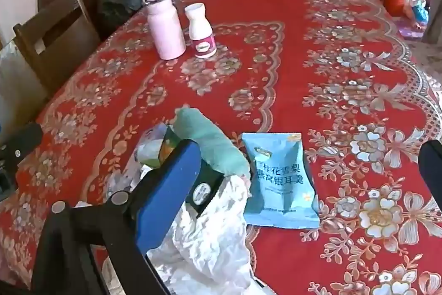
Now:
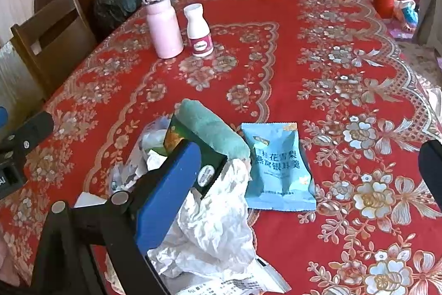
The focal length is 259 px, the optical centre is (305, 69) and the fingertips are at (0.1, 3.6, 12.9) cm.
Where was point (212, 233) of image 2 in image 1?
[208, 254]
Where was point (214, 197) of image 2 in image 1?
[211, 215]
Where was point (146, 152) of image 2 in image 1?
[141, 165]
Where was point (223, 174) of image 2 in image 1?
[221, 191]
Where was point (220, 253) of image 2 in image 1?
[216, 275]
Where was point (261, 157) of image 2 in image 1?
[262, 171]
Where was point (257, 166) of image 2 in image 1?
[258, 181]
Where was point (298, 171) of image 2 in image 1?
[301, 186]
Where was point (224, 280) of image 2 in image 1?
out of view
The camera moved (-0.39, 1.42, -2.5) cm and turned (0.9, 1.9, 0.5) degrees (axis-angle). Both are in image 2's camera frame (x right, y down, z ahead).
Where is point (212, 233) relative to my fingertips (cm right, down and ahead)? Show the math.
In image 1: (208, 254)
Lens distortion: too large to triangulate
Depth by eye ≈ 19.1 cm
Right of the camera ≈ -8.5 cm
Down from the camera ≈ 15.0 cm
Offset = (right, down, depth) - fingertips = (-8.5, 15.0, 19.1) - (0.1, 3.6, 12.9) = (-8.6, 11.4, 6.2) cm
Between the fingers? no
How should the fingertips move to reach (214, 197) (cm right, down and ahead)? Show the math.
In image 1: (211, 215)
Lens distortion: too large to triangulate
Depth by eye ≈ 21.7 cm
Right of the camera ≈ -8.8 cm
Down from the camera ≈ 12.4 cm
Offset = (right, down, depth) - fingertips = (-8.8, 12.4, 21.7) - (0.1, 3.6, 12.9) = (-8.9, 8.8, 8.8) cm
Between the fingers? no
